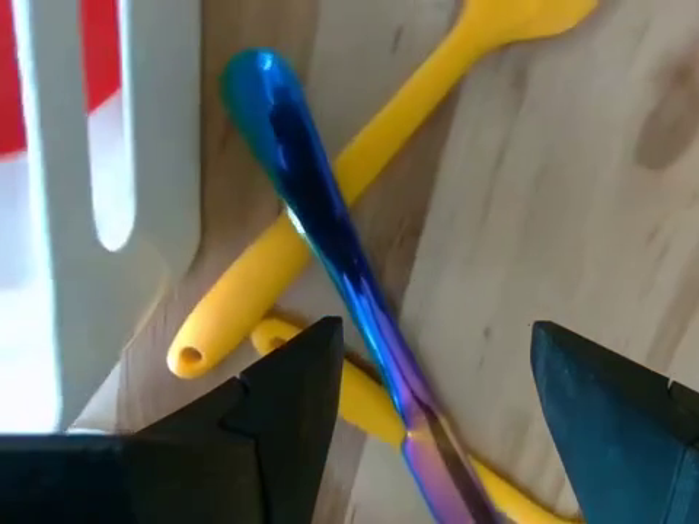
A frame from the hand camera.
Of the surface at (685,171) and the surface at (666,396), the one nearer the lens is the surface at (666,396).
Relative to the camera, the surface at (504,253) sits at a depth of 5.9 in.
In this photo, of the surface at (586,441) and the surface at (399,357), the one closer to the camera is the surface at (586,441).
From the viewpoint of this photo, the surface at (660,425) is 2.3 in away.
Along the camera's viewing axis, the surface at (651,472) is 2.4 in out.
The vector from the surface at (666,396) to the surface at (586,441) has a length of 0.7 in.
